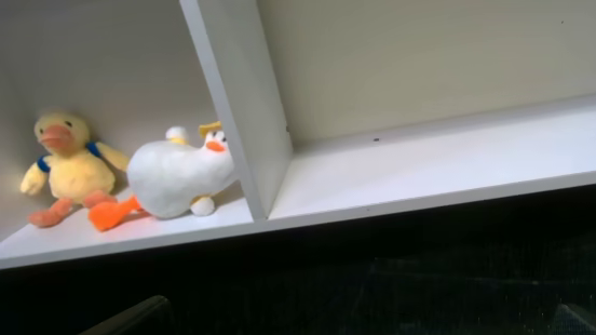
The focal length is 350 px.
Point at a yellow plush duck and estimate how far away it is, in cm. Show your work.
Position in the image: (81, 176)
Endpoints: (64, 217), (86, 123)
Size in the image = sqrt((86 - 64)^2 + (217 - 123)^2) = 97 px
Physical size ≈ 11.8 cm
Distance from the camera = focal length * physical size / size in the image = 350 * 11.8 / 97 = 42.6 cm
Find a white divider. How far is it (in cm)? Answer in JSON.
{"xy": [222, 21], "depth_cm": 28.1}
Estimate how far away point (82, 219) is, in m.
0.400
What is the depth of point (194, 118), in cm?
44.4
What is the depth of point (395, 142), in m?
0.433
